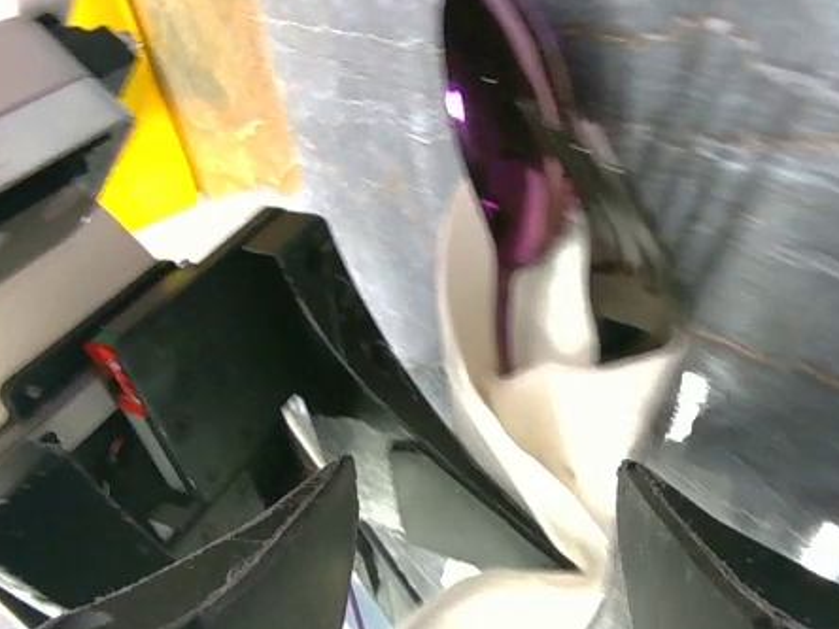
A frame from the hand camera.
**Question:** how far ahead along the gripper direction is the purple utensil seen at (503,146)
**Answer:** The purple utensil seen at (503,146) lies ahead of the gripper tips, along the gripper axis, by 4 cm.

